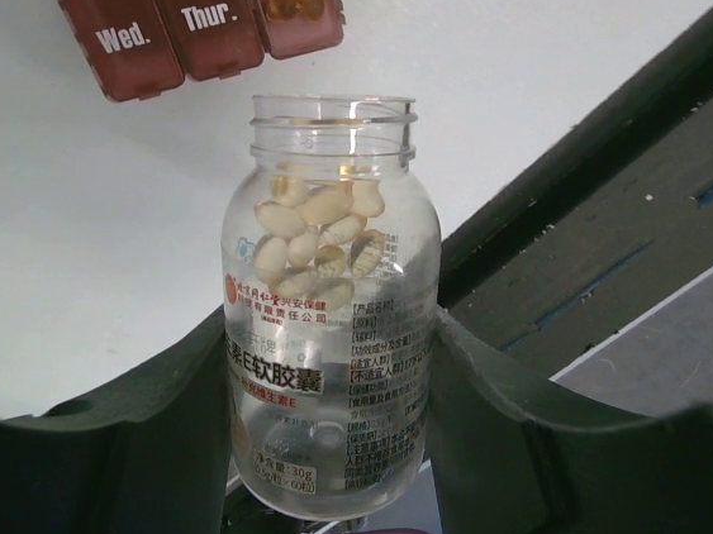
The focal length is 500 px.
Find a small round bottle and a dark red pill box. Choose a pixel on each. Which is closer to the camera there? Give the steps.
Small round bottle: at (332, 235), depth ≈ 9.8 cm
Dark red pill box: at (177, 18), depth ≈ 15.8 cm
Depths: 9.8 < 15.8
Closer to the camera: small round bottle
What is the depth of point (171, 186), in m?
0.217
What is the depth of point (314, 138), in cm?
9.8
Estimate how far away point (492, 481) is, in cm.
7.8
